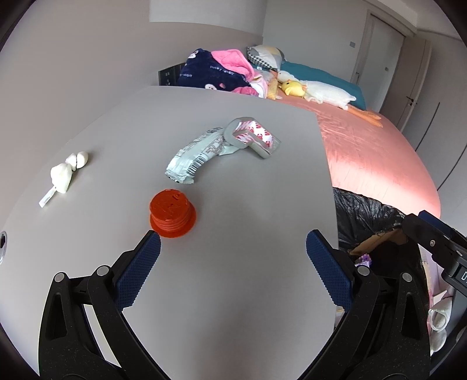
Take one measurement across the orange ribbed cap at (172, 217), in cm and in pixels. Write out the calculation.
Actual size ≈ 4.5 cm
Endpoints: (172, 188), (172, 238)
Apparent size = 238 - 188 = 50 px
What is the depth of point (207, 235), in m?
0.16
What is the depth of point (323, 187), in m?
0.22
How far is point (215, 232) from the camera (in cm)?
16.7
